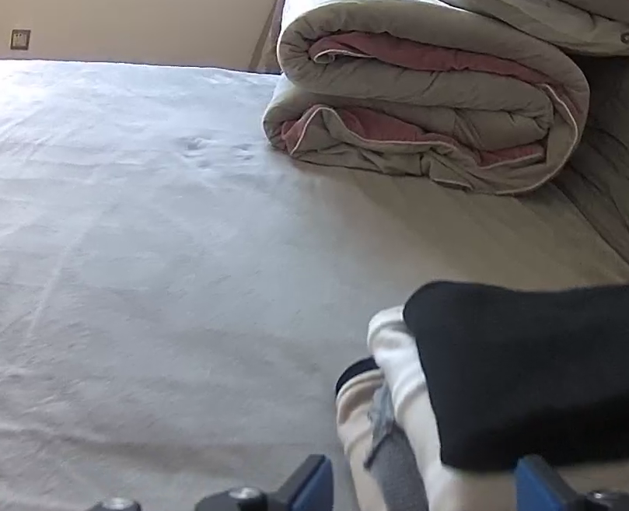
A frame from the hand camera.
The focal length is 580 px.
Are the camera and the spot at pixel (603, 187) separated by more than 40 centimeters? Yes.
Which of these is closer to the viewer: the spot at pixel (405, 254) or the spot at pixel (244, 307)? The spot at pixel (244, 307).
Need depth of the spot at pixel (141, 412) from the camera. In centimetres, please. 40.4 centimeters.
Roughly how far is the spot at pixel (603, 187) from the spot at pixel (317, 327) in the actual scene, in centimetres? 61.6 centimeters.
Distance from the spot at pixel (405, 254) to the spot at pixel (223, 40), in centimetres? 186.9 centimeters.
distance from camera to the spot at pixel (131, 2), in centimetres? 212.2 centimeters.
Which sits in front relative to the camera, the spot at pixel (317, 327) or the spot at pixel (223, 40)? The spot at pixel (317, 327).
